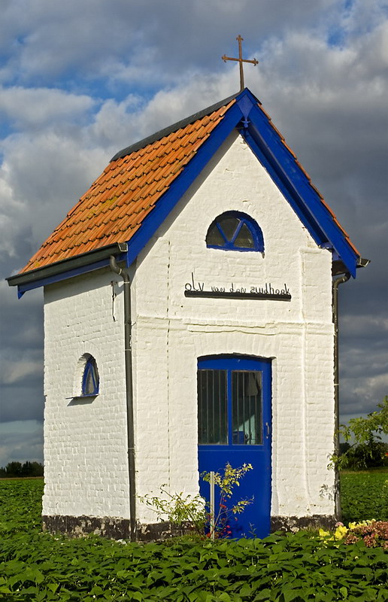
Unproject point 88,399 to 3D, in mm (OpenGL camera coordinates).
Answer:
(-1798, -1683, -17422)

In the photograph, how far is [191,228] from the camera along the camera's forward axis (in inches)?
658

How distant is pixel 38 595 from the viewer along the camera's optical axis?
11805 millimetres

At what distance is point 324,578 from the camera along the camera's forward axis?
38.6ft

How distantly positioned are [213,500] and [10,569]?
398 cm

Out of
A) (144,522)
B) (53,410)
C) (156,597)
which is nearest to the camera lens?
(156,597)

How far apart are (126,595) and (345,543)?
3458 millimetres

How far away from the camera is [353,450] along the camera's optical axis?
55.6 feet

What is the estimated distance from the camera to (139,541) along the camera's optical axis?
15477 mm

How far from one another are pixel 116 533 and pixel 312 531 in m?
3.16

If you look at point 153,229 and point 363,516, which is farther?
point 363,516

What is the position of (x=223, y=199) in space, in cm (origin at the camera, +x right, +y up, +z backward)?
(50, 169, -1711)

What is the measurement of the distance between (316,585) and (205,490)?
4810 millimetres

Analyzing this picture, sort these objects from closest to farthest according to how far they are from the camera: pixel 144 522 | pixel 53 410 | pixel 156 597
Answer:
pixel 156 597, pixel 144 522, pixel 53 410

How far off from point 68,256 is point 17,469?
20404 mm

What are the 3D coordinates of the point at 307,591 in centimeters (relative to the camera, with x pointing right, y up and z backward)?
(125, -318, -1120)

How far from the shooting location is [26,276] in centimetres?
1900

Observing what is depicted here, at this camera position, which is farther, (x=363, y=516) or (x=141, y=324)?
(x=363, y=516)

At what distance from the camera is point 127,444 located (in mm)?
15883

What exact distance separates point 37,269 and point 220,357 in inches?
159

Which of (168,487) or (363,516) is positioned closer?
(168,487)

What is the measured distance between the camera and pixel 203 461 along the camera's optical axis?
1642 centimetres

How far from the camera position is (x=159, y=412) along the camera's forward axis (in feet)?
52.3
